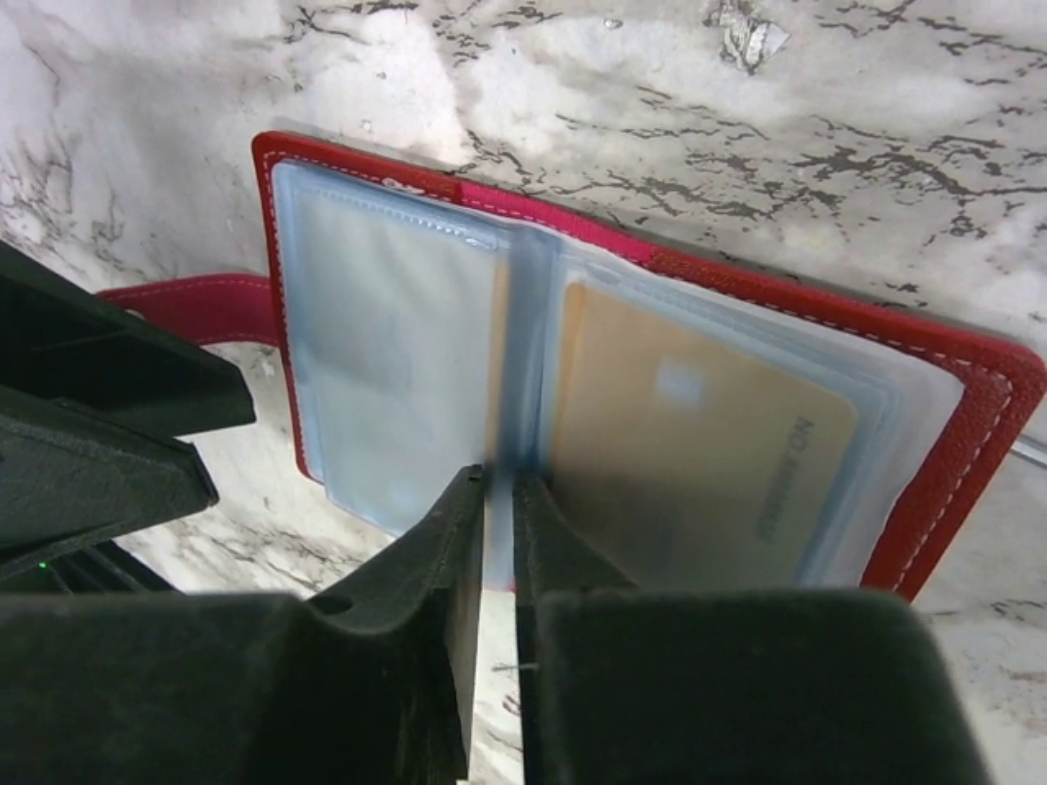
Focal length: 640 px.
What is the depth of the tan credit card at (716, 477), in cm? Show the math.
Real size ~ 5.1 cm
Edge pixels: (556, 411), (816, 518)
Size in the image = sqrt((816 - 556)**2 + (518 - 411)**2) = 281 px
Distance from the camera = focal length * real size / size in the image = 640 * 5.1 / 281 = 11.6 cm
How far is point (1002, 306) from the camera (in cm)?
8.9
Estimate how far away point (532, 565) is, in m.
0.09
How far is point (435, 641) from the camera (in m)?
0.07
